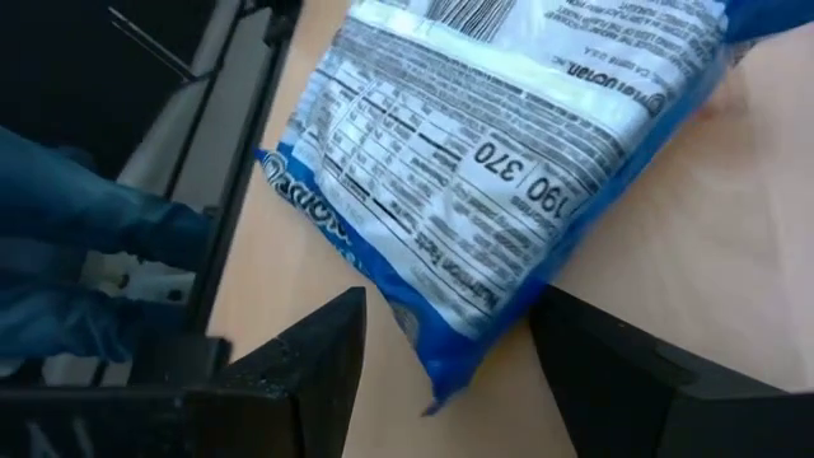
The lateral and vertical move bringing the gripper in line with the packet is 9 mm to the right and 49 mm up.
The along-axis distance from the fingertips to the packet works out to 7 mm.
